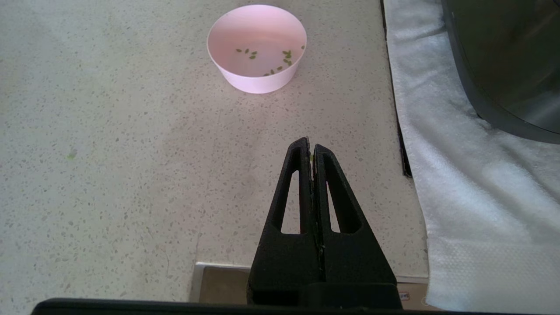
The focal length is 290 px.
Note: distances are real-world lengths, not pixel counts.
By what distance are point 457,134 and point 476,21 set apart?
0.124 meters

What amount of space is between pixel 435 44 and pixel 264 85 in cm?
24.4

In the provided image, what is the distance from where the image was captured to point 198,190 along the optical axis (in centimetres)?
31.1

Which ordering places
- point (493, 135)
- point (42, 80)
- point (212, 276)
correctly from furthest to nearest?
point (42, 80), point (493, 135), point (212, 276)

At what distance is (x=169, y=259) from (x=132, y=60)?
0.897 ft

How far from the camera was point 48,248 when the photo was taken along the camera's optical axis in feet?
0.940

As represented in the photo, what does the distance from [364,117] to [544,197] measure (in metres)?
0.205

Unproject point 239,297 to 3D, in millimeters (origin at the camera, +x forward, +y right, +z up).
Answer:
(270, -40, -131)

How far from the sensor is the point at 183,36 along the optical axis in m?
0.407

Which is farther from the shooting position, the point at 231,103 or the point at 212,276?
the point at 231,103

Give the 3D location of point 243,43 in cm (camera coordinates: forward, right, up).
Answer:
(39.3, -5.2, 15.9)

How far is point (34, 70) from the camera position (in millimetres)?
382

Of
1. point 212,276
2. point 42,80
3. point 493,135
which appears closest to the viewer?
point 212,276

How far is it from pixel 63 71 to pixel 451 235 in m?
0.512

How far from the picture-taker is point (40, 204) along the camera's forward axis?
1.003 ft

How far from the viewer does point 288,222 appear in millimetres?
296

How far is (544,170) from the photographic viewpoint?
1.030 ft

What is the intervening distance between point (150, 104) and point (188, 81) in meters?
0.056

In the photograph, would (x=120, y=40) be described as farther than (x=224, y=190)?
Yes

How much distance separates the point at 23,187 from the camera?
313 mm

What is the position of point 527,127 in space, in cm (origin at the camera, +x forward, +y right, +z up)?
(27.8, 24.0, 3.1)

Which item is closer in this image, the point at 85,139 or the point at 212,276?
the point at 212,276

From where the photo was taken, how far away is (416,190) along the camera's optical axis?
1.025 ft
